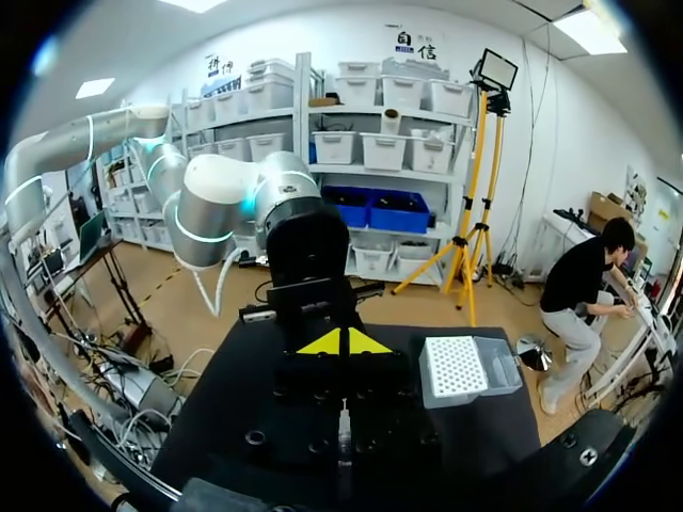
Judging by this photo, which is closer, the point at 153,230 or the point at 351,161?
the point at 351,161

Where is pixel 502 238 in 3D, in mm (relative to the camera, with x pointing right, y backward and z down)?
(1633, -1948, -113)

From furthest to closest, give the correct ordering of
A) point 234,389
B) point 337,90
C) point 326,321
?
point 337,90, point 234,389, point 326,321

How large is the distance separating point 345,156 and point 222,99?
114.4 cm

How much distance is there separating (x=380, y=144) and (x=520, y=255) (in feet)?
6.694

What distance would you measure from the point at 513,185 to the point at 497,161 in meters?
0.652

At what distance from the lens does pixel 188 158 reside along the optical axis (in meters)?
1.572

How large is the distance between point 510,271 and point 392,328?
2243 mm

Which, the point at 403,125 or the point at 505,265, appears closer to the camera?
the point at 403,125

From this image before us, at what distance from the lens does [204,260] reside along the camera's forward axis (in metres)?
0.292

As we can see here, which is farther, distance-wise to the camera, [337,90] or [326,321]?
[337,90]

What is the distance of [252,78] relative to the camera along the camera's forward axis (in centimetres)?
120.1

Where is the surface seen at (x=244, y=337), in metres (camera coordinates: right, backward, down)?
(-0.231, -0.451, 0.202)

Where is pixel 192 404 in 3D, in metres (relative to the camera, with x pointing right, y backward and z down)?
(-0.290, -0.273, 0.295)

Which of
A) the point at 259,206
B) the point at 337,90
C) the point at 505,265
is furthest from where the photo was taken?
the point at 505,265

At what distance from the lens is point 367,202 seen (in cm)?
177.6

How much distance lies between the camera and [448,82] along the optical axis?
1.022 meters

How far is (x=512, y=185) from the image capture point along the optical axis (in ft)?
5.504

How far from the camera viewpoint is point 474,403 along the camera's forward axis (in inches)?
11.83

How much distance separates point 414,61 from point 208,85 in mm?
2143

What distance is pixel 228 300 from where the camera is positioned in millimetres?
1633

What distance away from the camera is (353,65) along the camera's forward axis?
3.824ft

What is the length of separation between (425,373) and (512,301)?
1.937 m
